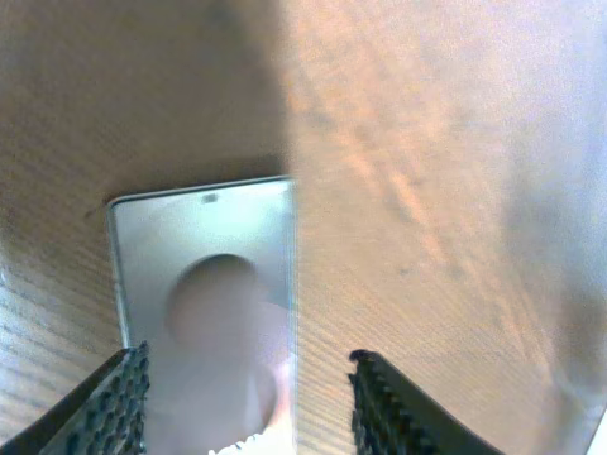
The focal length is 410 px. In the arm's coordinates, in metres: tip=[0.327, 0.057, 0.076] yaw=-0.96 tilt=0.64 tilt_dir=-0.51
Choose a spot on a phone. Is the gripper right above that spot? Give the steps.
Phone: at (202, 238)
Spot straight below the gripper: (149, 285)
Error right in the image ≈ 0.021 m
Error up in the image ≈ 0.017 m
Image right, in the arm's axes = (cos(yaw), sin(yaw)) = (cos(-0.96), sin(-0.96)) = (0.574, -0.819)
Image up, in the arm's axes = (-sin(yaw), cos(yaw)) = (0.819, 0.574)
Move = error right × image right + error up × image up = 0.021 × (0.574, -0.819) + 0.017 × (0.819, 0.574) = (0.026, -0.007) m
New position = tip + move = (0.327, 0.057) + (0.026, -0.007) = (0.353, 0.050) m
Distance to move = √(0.026² + (-0.007)²) = 0.027 m
Lined up (within 0.02 m)? 0.027 ≥ 0.02, so no
